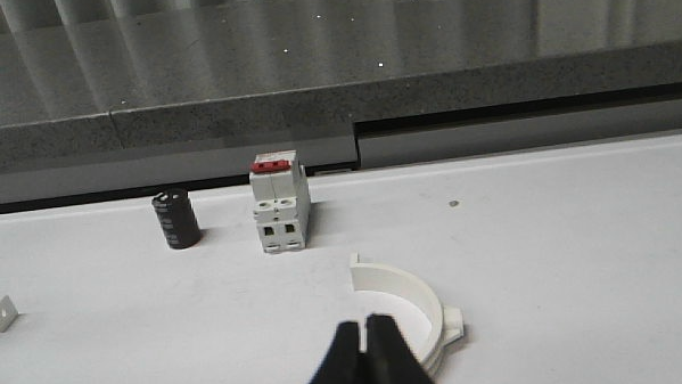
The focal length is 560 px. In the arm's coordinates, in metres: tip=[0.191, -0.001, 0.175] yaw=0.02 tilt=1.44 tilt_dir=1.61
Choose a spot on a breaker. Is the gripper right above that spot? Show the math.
Breaker: pixel (279, 182)
Where the gripper would land: below the picture
Offset right in the picture ≈ -0.089 m
Offset up in the picture ≈ 0.323 m
Picture right, in the arm's axes = (cos(yaw), sin(yaw)) = (cos(0.02), sin(0.02)) = (1.000, 0.020)
Picture up, in the arm's axes = (-sin(yaw), cos(yaw)) = (-0.020, 1.000)
Move = offset right × picture right + offset up × picture up = -0.089 × (1.000, 0.020) + 0.323 × (-0.020, 1.000) = (-0.095, 0.321) m
Target = tip + move = (0.191, -0.001) + (-0.095, 0.321) = (0.096, 0.320) m
Length of the move = √((-0.095)² + 0.321²) = 0.335 m
Lined up (within 0.02 m)? 0.335 ≥ 0.02, so no
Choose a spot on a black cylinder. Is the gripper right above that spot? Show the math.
Black cylinder: pixel (173, 207)
Where the gripper would land: below the picture
Offset right in the picture ≈ -0.185 m
Offset up in the picture ≈ 0.334 m
Picture right, in the arm's axes = (cos(yaw), sin(yaw)) = (cos(0.02), sin(0.02)) = (1.000, 0.020)
Picture up, in the arm's axes = (-sin(yaw), cos(yaw)) = (-0.020, 1.000)
Move = offset right × picture right + offset up × picture up = -0.185 × (1.000, 0.020) + 0.334 × (-0.020, 1.000) = (-0.192, 0.330) m
Target = tip + move = (0.191, -0.001) + (-0.192, 0.330) = (-0.001, 0.329) m
Length of the move = √((-0.192)² + 0.330²) = 0.382 m
Lined up (within 0.02 m)? 0.382 ≥ 0.02, so no
